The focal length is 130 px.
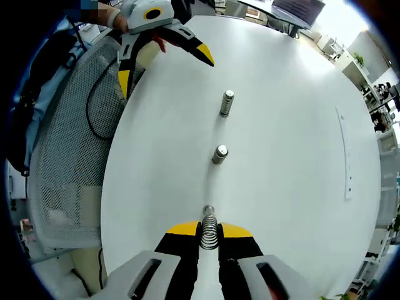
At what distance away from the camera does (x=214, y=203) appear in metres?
0.193

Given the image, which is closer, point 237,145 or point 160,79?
point 237,145

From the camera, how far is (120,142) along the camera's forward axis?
0.209 m

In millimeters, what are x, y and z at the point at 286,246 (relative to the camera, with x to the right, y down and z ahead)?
(153, 167, 176)

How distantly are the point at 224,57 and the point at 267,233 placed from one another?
0.391 metres

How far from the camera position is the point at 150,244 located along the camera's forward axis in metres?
0.176

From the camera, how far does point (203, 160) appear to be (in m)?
0.205

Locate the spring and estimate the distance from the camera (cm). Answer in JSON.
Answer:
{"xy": [209, 231], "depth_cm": 9.2}

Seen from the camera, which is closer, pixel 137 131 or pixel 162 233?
pixel 162 233

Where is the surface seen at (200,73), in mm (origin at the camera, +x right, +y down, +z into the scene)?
(-14, -182, 241)

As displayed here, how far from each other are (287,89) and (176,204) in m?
0.343

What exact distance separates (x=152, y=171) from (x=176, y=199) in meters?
0.059

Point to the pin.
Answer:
(207, 210)

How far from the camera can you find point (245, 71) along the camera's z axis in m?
0.246

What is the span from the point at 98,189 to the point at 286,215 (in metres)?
0.370

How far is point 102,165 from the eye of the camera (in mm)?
220

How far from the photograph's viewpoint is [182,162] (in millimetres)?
204

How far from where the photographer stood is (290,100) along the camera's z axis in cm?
23.5

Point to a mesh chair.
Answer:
(72, 187)
